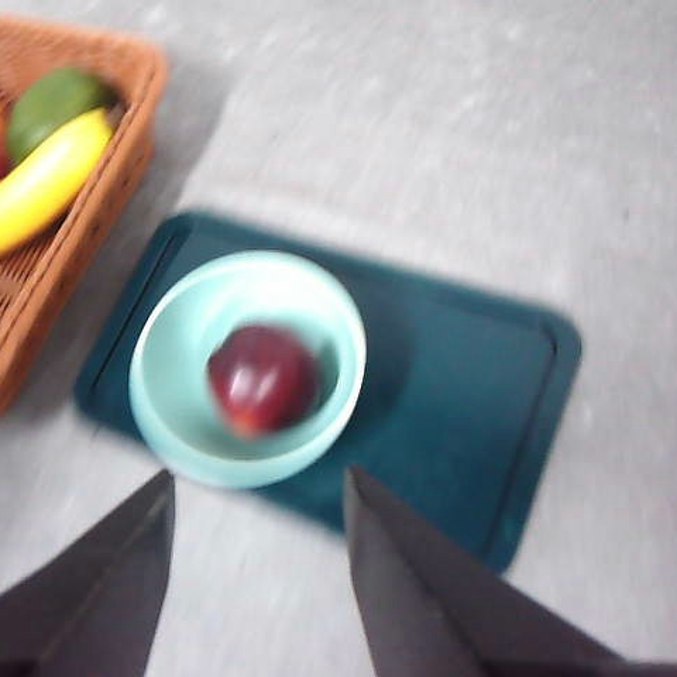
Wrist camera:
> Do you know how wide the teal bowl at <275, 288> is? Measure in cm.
approximately 11.9 cm
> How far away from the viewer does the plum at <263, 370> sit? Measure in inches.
approximately 12.5 in
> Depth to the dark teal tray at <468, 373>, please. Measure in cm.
approximately 35.0 cm
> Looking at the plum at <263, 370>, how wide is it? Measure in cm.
approximately 5.5 cm
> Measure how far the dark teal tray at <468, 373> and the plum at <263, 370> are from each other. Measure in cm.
approximately 11.8 cm
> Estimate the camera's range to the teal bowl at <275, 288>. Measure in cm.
approximately 35.8 cm
